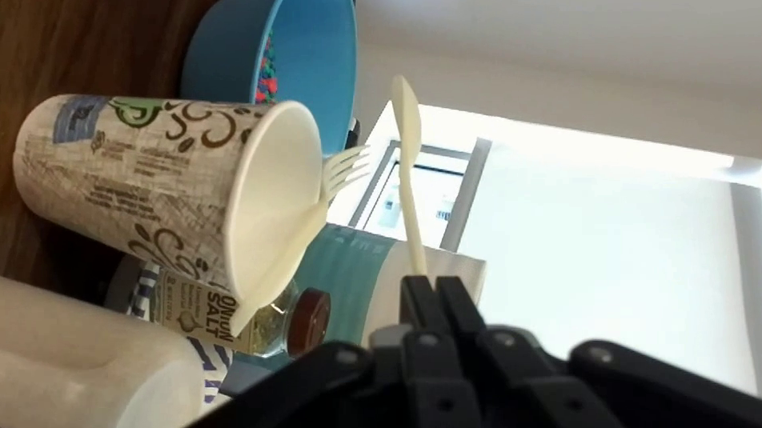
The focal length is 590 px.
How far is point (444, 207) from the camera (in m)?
1.539
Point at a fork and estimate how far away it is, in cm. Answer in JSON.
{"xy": [345, 166], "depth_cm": 31.0}
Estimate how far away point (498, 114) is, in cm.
165.6
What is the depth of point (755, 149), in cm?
141.0
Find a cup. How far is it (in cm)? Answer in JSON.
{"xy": [178, 178], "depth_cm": 22.2}
